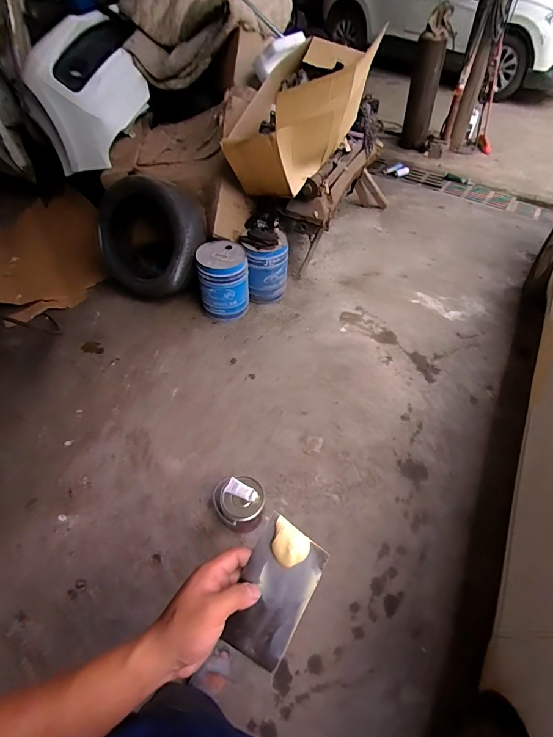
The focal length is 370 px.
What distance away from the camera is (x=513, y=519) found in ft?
3.715

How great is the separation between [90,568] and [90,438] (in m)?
0.546

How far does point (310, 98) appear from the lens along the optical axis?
5.562 ft

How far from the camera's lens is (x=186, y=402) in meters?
1.815

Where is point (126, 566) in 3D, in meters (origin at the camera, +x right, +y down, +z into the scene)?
(-0.531, 0.707, 1.297)

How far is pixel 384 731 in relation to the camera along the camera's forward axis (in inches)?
40.33

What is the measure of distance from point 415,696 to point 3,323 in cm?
234.3

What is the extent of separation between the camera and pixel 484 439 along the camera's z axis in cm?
165.8

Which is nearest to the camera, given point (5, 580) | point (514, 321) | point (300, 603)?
point (300, 603)

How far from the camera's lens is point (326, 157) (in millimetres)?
2027

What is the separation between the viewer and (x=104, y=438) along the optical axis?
160.2 centimetres

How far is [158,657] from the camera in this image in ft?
1.061

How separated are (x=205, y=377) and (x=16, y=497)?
911mm

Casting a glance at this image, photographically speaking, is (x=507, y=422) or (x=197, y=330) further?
(x=197, y=330)

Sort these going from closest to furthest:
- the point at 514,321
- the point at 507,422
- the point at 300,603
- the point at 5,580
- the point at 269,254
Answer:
1. the point at 300,603
2. the point at 5,580
3. the point at 507,422
4. the point at 269,254
5. the point at 514,321

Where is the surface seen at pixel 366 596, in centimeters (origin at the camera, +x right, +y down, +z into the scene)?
(31.1, 78.3, 124.0)

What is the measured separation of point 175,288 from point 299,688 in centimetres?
183.0

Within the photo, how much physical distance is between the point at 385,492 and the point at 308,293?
54.41 inches

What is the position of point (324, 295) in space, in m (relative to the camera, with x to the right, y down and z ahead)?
(0.316, -0.476, 2.399)

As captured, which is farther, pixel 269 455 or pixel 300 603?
pixel 269 455

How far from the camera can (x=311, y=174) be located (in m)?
2.022

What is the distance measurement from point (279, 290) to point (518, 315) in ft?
5.046

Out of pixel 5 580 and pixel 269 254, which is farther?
pixel 269 254
